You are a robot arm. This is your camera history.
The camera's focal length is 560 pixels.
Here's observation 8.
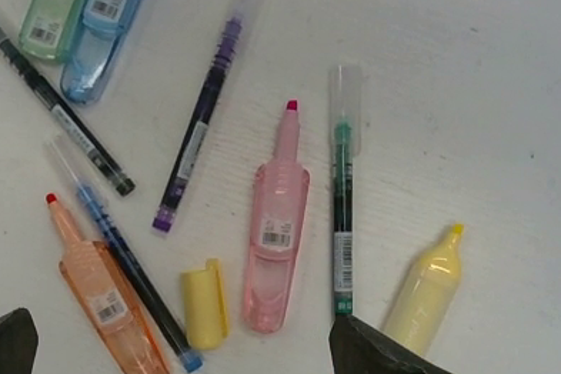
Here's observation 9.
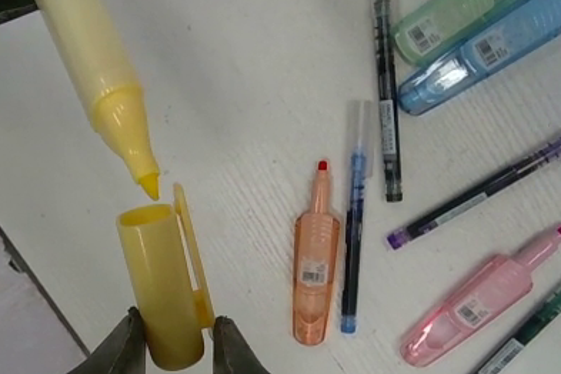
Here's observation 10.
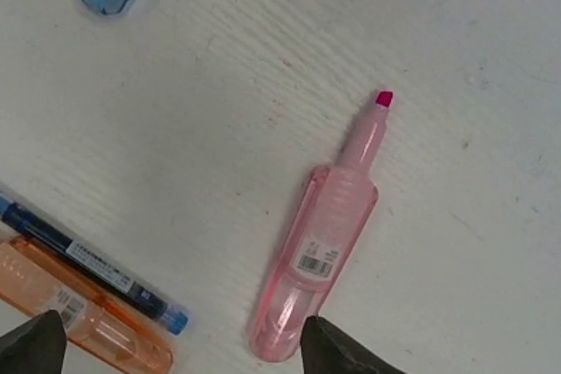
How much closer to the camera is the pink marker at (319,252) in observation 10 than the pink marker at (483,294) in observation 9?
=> 100 millimeters.
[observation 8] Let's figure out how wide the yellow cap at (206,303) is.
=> Approximately 21 millimeters.
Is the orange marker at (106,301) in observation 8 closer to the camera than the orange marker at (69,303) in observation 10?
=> No.
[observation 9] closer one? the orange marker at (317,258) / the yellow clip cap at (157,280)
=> The yellow clip cap.
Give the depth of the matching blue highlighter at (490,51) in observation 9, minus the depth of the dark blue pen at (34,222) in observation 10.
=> 60 millimeters.
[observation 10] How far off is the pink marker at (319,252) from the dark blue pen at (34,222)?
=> Approximately 113 millimeters.
